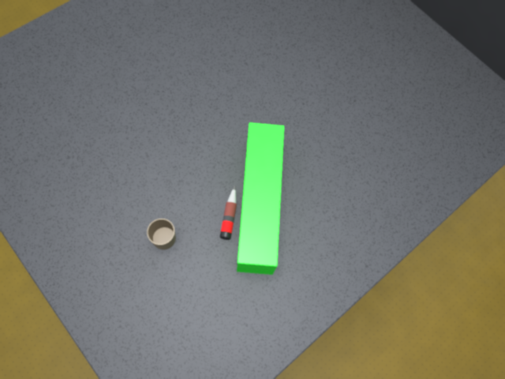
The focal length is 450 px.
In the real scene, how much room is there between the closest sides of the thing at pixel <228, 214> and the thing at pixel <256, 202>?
Approximately 0.8 centimeters.
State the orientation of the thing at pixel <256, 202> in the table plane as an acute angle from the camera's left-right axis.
Approximately 86°.
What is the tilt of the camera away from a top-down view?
Approximately 22°.
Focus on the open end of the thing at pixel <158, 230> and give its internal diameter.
Approximately 3.8 centimeters.
